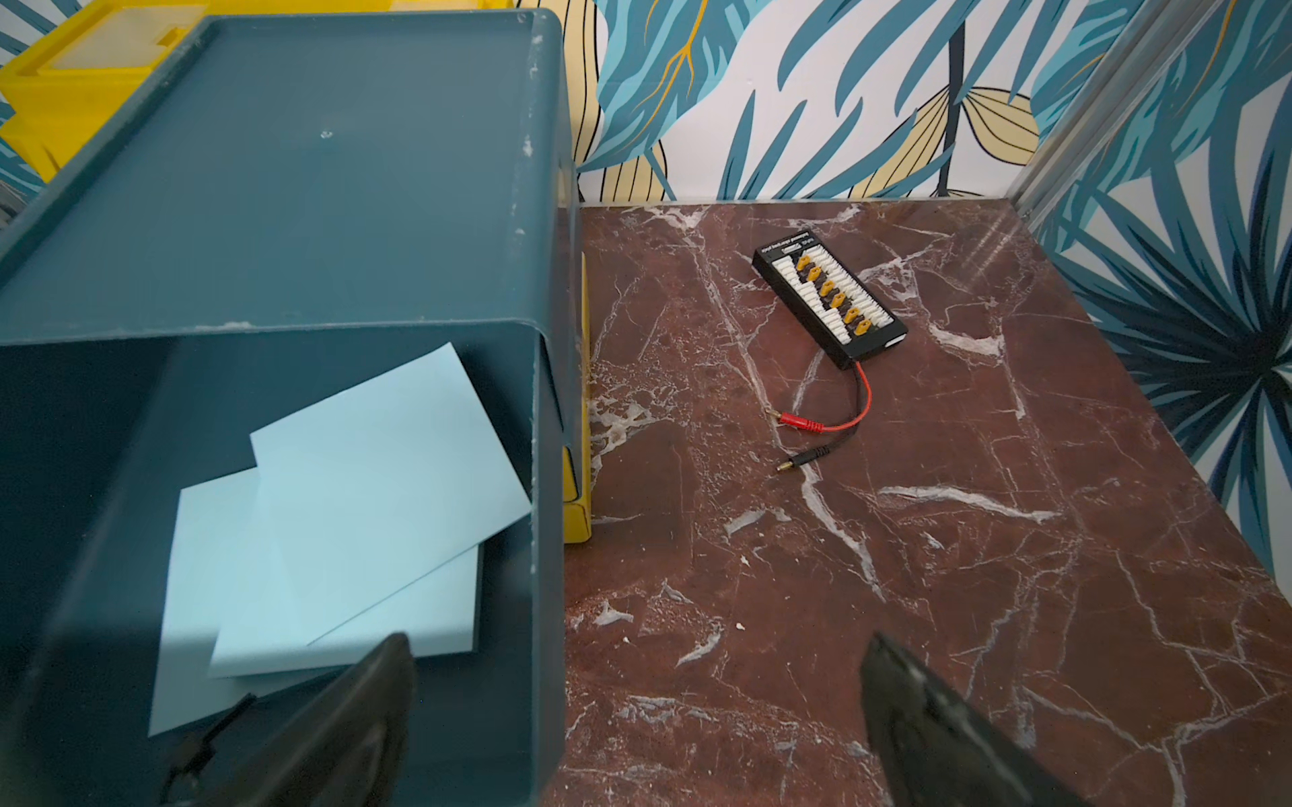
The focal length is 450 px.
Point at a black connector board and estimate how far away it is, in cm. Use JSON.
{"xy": [850, 323], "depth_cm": 41.2}
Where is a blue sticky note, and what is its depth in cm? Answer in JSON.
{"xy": [387, 477], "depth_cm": 17.7}
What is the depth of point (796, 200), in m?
0.56
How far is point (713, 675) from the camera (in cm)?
28.5
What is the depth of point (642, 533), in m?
0.33
